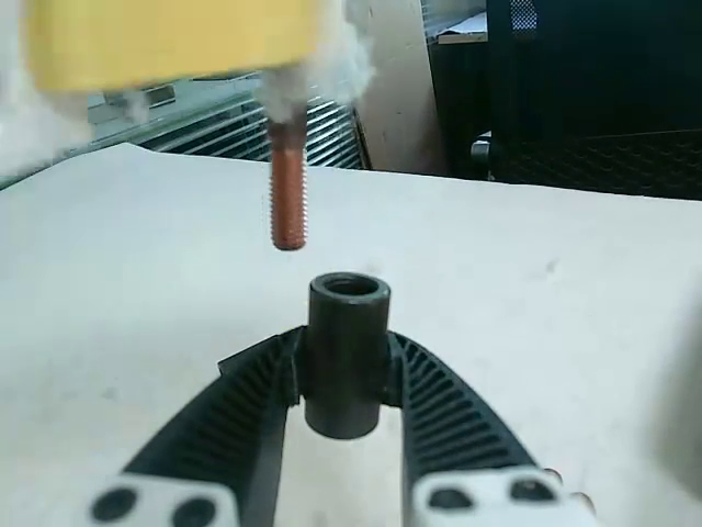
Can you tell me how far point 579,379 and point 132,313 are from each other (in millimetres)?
267

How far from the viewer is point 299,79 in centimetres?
12.0

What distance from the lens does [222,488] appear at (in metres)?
0.08

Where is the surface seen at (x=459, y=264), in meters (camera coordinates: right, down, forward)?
(0.067, 0.000, 0.339)

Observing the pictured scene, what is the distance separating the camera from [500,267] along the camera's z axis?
0.33 metres

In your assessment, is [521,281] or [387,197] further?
[387,197]

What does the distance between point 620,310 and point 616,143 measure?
0.49 m

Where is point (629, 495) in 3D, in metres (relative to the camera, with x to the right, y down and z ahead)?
(0.098, 0.085, 0.181)

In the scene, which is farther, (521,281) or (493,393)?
(521,281)

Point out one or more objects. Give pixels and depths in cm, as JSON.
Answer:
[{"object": "sleeve", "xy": [348, 309], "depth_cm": 11.2}]

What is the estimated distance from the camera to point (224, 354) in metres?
0.28

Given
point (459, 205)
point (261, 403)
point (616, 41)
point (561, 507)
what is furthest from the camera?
point (616, 41)

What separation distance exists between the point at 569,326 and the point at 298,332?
0.640 feet

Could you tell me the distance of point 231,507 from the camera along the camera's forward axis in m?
0.07

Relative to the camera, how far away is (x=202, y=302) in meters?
0.32

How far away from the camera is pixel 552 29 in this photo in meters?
0.66

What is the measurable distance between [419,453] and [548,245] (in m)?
0.29

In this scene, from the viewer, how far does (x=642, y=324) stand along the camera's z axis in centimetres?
26.5
